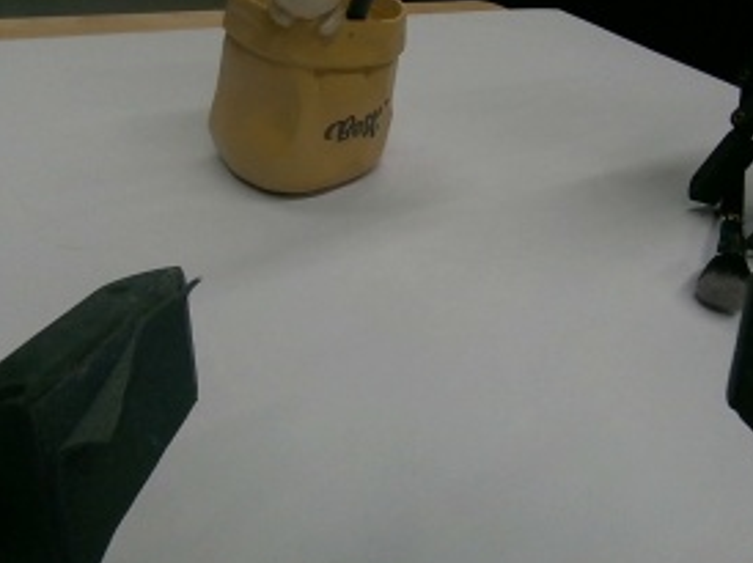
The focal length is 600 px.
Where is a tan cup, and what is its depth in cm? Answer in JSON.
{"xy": [300, 105], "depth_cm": 24.2}
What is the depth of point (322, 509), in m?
0.156
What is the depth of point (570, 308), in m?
0.243
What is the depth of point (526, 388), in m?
0.203
